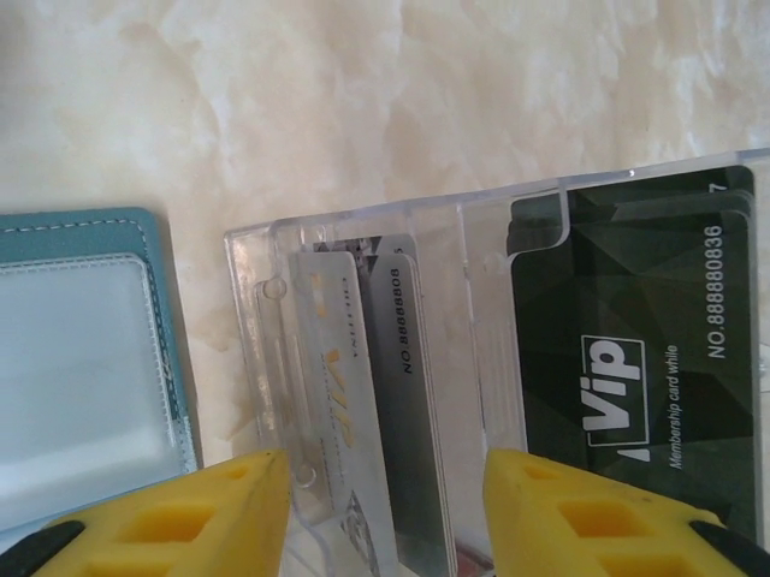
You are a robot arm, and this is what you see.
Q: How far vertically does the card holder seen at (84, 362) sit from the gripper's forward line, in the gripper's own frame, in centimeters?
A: 0.7 up
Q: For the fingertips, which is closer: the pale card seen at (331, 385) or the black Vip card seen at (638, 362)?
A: pale card
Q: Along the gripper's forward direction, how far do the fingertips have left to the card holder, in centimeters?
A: 2.8
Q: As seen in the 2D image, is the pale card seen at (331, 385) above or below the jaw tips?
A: above
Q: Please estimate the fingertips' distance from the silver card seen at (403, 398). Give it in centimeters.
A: 2.0
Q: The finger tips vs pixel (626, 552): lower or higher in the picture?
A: higher
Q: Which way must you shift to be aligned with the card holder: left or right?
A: left
